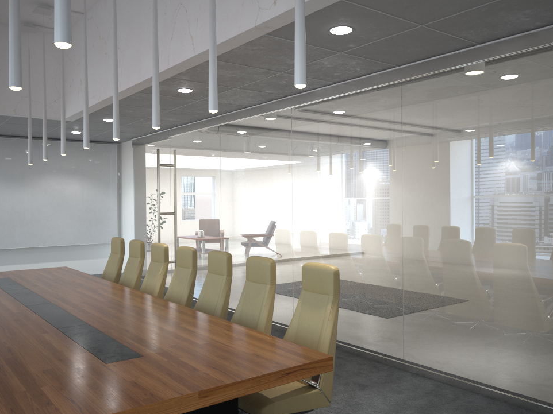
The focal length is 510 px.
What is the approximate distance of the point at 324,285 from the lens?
4.44m

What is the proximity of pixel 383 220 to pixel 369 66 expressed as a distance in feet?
5.91

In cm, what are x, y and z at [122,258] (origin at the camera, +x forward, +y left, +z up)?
(815, 247, -82)

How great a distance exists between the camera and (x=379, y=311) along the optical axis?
6183 millimetres

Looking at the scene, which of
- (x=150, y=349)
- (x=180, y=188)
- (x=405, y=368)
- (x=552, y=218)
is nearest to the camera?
(x=150, y=349)

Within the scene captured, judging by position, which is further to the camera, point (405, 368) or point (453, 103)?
point (405, 368)

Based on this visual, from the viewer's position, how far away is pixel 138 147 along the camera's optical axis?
39.3 ft

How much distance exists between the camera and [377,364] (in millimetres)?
6102

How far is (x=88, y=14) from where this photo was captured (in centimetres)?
801

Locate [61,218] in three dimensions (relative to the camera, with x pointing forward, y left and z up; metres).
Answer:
(11.97, 5.06, -0.27)

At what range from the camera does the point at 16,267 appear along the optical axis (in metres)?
11.6

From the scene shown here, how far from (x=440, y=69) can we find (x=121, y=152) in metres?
9.42

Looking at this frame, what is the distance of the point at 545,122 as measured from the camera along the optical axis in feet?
15.1

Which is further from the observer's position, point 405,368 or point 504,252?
point 405,368

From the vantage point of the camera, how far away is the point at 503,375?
4.96 meters

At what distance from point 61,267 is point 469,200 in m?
6.52

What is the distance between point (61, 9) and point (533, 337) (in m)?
4.65

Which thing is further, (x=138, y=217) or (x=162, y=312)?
(x=138, y=217)

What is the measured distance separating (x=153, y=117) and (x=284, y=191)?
3.35 m

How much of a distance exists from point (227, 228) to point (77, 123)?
3654 mm

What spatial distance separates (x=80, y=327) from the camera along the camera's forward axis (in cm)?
435

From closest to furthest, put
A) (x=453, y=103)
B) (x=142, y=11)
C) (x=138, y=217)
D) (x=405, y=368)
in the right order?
(x=453, y=103) < (x=405, y=368) < (x=142, y=11) < (x=138, y=217)

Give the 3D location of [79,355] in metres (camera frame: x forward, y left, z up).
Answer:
(3.55, 1.37, -1.04)
